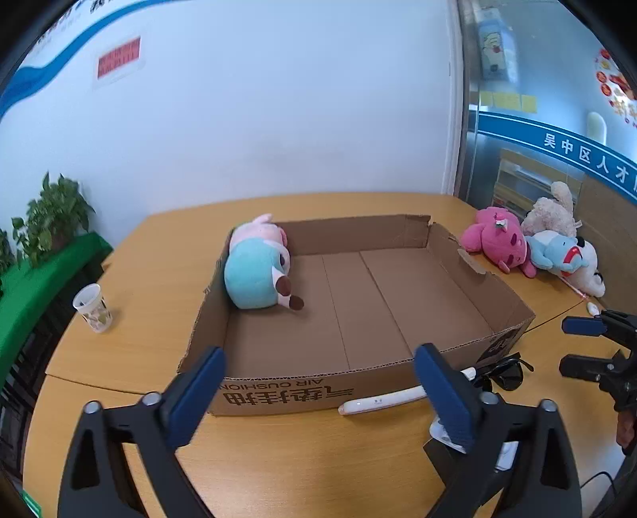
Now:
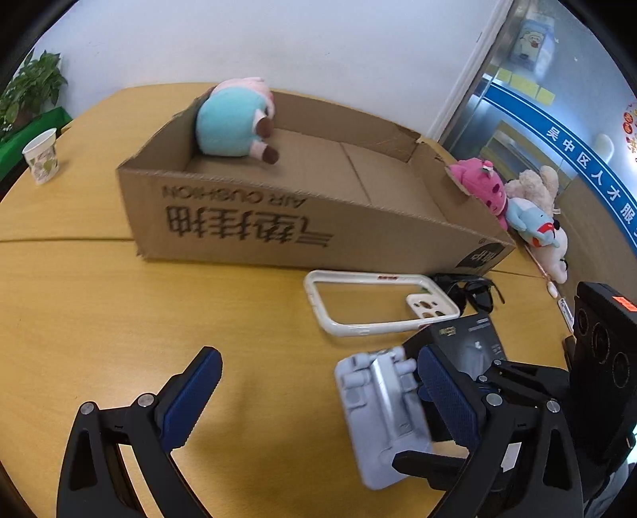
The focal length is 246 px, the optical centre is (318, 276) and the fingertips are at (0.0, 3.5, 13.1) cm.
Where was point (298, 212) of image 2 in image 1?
[321, 385]
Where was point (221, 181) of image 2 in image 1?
[257, 381]
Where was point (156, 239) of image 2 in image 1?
[220, 406]
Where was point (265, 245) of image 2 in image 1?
[303, 402]
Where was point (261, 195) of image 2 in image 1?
[289, 383]
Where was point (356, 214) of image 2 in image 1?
[369, 374]
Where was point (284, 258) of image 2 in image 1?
[320, 405]
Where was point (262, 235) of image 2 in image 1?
[299, 399]
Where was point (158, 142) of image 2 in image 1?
[200, 326]
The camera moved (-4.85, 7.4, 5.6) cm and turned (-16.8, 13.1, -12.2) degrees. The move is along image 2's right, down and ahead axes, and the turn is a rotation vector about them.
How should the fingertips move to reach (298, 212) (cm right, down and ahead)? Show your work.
In image 1: (321, 385)
Lens distortion: too large to triangulate
Estimated depth ~ 16.7 cm
Right of the camera = (x - centre x) * depth / focal length = (298 - 318) * 16.7 / 246 = -1.4 cm
Down from the camera = (y - centre y) * depth / focal length = (212 - 276) * 16.7 / 246 = -4.3 cm
From the fingertips = (right, down, depth) - fingertips = (-1.4, -4.3, 16.7) - (0.0, 3.5, 13.1) = (-1.4, -7.8, 3.6) cm
Between the fingers? no
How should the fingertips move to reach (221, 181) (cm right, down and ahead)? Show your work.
In image 1: (257, 381)
Lens distortion: too large to triangulate
Estimated depth ~ 13.4 cm
Right of the camera ~ -6.0 cm
Down from the camera ~ -5.8 cm
From the fingertips = (right, down, depth) - fingertips = (-6.0, -5.8, 13.4) - (0.0, 3.5, 13.1) = (-6.0, -9.3, 0.3) cm
Between the fingers? no
